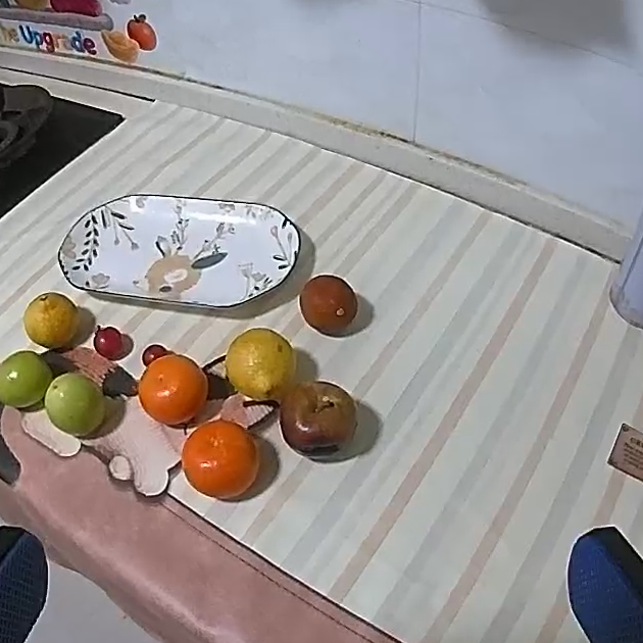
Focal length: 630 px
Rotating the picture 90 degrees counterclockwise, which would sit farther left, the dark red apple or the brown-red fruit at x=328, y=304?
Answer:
the brown-red fruit
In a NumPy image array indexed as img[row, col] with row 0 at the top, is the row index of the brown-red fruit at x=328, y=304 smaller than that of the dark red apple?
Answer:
yes
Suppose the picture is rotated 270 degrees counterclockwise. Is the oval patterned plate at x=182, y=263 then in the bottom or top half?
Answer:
top
